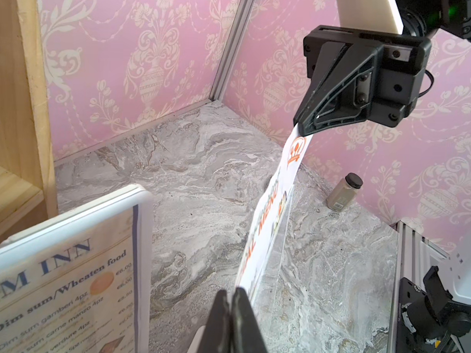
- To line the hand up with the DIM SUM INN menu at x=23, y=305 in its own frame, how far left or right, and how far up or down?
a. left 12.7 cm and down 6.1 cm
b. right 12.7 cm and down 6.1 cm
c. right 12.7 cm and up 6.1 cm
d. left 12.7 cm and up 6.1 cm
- a.
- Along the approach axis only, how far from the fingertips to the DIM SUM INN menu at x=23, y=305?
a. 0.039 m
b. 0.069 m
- a.
